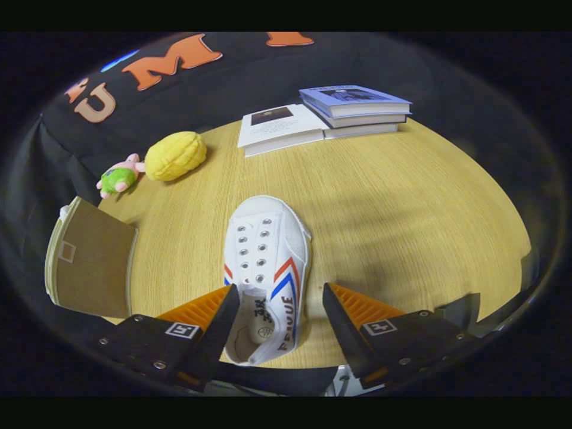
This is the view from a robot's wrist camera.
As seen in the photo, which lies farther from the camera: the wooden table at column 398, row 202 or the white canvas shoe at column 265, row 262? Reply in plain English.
The farther one is the wooden table.
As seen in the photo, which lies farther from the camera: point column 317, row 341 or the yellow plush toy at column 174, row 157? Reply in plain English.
The farther one is the yellow plush toy at column 174, row 157.
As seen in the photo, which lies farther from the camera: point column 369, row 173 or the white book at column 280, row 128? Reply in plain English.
The farther one is the white book at column 280, row 128.
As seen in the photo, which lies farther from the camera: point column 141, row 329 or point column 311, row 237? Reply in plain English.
The farther one is point column 311, row 237.
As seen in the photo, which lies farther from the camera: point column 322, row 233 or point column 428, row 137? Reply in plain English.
The farther one is point column 428, row 137.
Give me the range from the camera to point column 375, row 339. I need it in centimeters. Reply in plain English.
Somewhere near 6.0 centimeters.
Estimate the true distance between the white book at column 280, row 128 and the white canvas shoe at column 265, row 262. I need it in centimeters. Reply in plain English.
About 30.5 centimeters.
